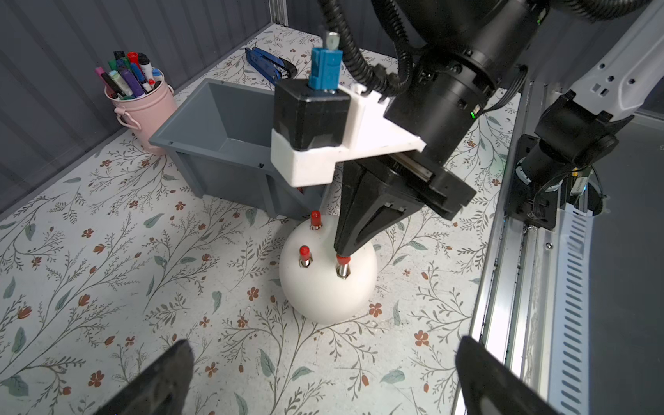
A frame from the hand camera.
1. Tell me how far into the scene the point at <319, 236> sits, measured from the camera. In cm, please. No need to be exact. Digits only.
28
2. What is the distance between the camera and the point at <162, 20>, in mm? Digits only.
539
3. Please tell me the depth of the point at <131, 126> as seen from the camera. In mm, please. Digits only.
439
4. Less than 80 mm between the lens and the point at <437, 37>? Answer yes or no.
No
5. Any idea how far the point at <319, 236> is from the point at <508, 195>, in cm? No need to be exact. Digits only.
37
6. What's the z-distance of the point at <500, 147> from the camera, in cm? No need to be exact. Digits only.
53
